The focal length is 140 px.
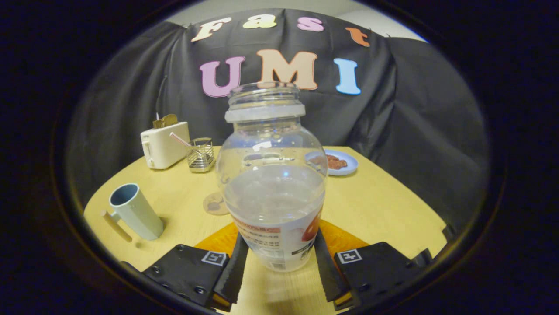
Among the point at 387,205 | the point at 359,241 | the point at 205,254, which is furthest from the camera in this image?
the point at 387,205

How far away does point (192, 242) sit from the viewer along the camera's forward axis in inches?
6.21

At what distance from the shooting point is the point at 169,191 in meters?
0.278

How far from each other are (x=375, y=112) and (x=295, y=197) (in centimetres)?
93.5

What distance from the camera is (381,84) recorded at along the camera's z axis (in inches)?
24.03

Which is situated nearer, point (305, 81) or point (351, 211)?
point (351, 211)

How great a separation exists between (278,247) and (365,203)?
0.901 feet

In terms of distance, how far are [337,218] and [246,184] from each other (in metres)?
0.238

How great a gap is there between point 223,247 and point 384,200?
357 millimetres

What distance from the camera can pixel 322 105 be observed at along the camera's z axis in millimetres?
726

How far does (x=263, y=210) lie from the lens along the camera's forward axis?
0.069m

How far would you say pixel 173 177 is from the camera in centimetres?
34.4

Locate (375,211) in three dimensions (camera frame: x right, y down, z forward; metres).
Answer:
(0.201, 0.121, 0.247)

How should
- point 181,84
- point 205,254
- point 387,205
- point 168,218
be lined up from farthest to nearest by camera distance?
point 181,84
point 387,205
point 168,218
point 205,254

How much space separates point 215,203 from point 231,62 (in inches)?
34.60

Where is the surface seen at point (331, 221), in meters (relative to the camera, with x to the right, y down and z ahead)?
(0.090, 0.125, 0.235)

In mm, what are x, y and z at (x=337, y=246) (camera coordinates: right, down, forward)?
(41, 71, 84)

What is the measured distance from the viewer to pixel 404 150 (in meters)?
0.678

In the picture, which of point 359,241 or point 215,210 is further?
point 215,210

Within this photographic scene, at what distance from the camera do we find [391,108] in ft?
2.199

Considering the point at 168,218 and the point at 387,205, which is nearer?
the point at 168,218

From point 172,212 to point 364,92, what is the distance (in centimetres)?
102.9

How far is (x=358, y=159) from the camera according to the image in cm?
52.9
